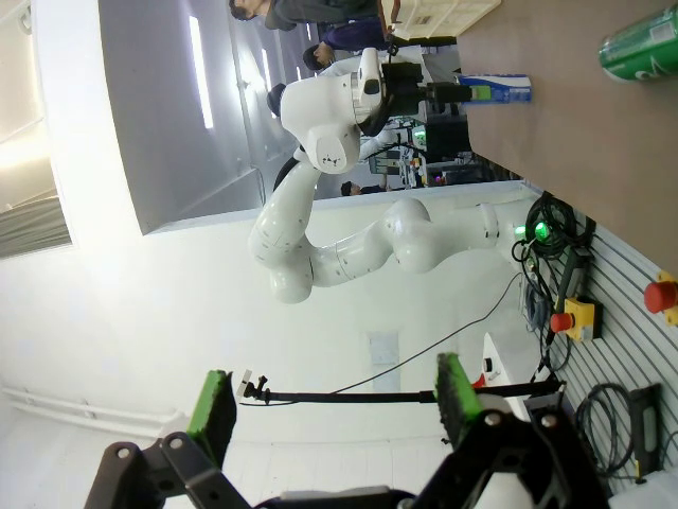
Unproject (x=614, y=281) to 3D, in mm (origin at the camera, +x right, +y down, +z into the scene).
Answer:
(501, 37, 566)

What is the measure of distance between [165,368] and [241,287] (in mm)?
875

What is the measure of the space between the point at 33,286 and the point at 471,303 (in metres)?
3.012

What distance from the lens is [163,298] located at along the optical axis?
2118mm

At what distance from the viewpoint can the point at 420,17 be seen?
676mm

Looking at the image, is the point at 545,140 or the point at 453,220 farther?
the point at 453,220

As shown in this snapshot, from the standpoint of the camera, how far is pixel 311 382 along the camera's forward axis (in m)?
2.323

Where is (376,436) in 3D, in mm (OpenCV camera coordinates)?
(280, 1314, 2656)

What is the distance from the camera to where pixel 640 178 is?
0.309 metres

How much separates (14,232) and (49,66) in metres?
1.234

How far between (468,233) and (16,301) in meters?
3.197

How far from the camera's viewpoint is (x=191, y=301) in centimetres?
212.0

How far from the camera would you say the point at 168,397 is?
94.98 inches

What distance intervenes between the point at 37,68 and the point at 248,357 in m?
2.263

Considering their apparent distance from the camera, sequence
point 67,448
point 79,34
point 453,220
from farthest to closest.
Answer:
point 67,448
point 79,34
point 453,220

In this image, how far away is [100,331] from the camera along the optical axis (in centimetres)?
224.5

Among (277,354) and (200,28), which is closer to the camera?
(277,354)

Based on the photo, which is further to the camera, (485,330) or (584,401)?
(485,330)

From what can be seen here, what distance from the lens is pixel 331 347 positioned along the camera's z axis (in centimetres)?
221.1

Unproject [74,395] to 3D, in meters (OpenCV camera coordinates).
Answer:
(-2.222, 1.120, 2.523)

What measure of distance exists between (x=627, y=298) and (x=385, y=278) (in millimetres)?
1526

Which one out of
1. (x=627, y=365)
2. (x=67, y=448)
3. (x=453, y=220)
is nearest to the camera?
(x=627, y=365)

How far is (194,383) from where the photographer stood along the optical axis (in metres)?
2.349
